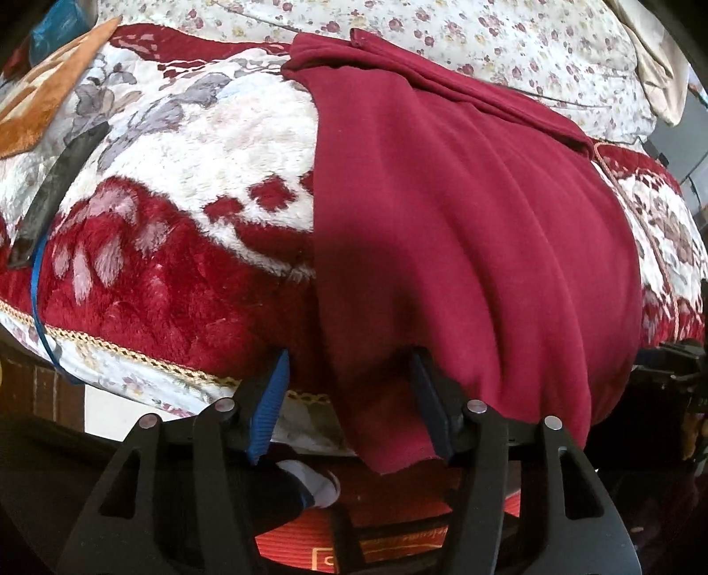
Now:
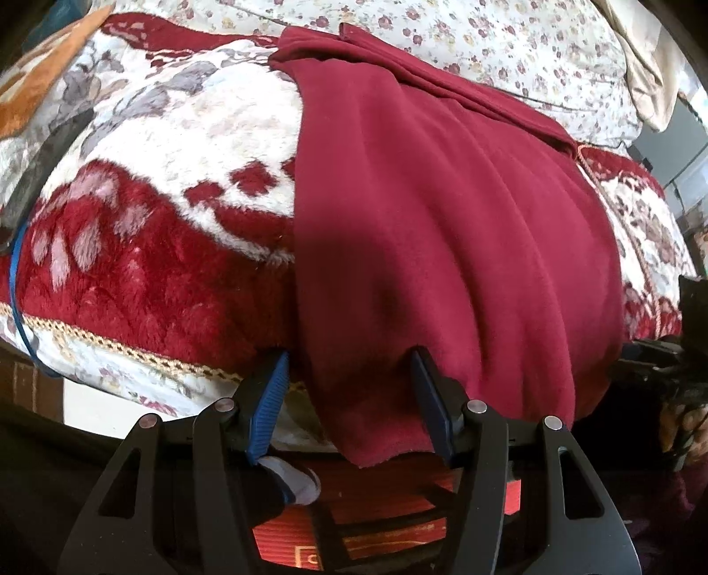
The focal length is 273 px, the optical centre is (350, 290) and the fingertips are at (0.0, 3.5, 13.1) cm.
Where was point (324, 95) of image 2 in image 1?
[339, 105]
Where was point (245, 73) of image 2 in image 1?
[258, 83]
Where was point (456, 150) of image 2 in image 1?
[472, 157]
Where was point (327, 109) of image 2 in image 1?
[342, 119]
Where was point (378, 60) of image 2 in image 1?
[391, 66]
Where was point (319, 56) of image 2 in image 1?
[332, 64]
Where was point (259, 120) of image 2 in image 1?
[276, 133]
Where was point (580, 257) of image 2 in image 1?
[598, 261]
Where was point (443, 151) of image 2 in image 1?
[459, 158]
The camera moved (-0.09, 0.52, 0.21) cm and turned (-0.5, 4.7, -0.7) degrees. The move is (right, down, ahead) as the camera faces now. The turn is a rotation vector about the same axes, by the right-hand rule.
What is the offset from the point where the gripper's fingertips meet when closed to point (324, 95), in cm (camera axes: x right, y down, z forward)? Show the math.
Same point in image 1: (339, 105)
Lens distortion: too large to triangulate
Estimated depth ≈ 14.5 cm
Right of the camera ≈ -1.7 cm
Down from the camera ≈ -12.7 cm
From the fingertips = (right, down, depth) − fingertips = (-1.7, -12.7, 14.5) − (0.0, 3.5, 13.1) = (-1.7, -16.2, 1.4) cm
Would the fingertips close on that exact spot? no
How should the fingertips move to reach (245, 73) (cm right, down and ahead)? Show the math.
Same point in image 1: (258, 83)
Lens distortion: too large to triangulate
Estimated depth ≈ 17.1 cm
Right of the camera ≈ -9.3 cm
Down from the camera ≈ -19.2 cm
From the fingertips = (right, down, depth) − fingertips = (-9.3, -19.2, 17.1) − (0.0, 3.5, 13.1) = (-9.3, -22.7, 4.0) cm
Would the fingertips close on that exact spot? no
